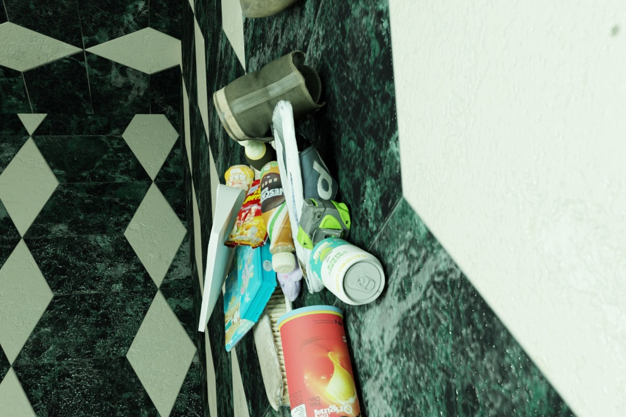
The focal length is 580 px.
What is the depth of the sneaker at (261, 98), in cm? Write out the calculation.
Edge pixels: (224, 128), (315, 71)
Actual size across the view ≈ 14.9 cm
Size in the image = √((315 - 224)² + (128 - 71)²) = 107 px
Distance = focal length · actual size / size in the image = 580 · 14.9 / 107 = 80.8 cm
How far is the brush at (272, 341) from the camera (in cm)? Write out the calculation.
Edge pixels: (276, 287), (275, 410)
Actual size across the view ≈ 20.4 cm
Size in the image = √((276 - 275)² + (410 - 287)²) = 123 px
Distance = focal length · actual size / size in the image = 580 · 20.4 / 123 = 96.2 cm
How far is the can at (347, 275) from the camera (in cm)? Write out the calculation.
Edge pixels: (311, 251), (382, 291)
Actual size across the view ≈ 8.6 cm
Size in the image = √((382 - 311)² + (291 - 251)²) = 81 px
Distance = focal length · actual size / size in the image = 580 · 8.6 / 81 = 61.6 cm
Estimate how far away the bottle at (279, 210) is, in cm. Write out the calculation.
Edge pixels: (266, 164), (286, 273)
Actual size across the view ≈ 16.2 cm
Size in the image = √((286 - 266)² + (273 - 164)²) = 111 px
Distance = focal length · actual size / size in the image = 580 · 16.2 / 111 = 84.6 cm
